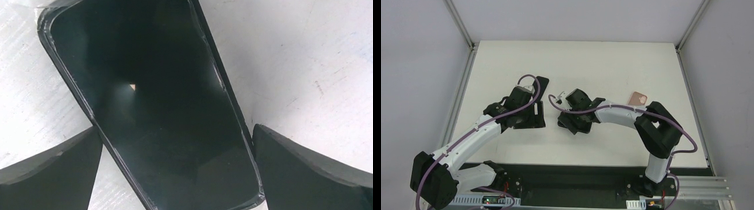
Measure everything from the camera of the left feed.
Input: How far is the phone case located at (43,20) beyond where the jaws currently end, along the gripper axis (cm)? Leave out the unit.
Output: 2.2
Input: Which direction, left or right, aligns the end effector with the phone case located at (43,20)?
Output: left
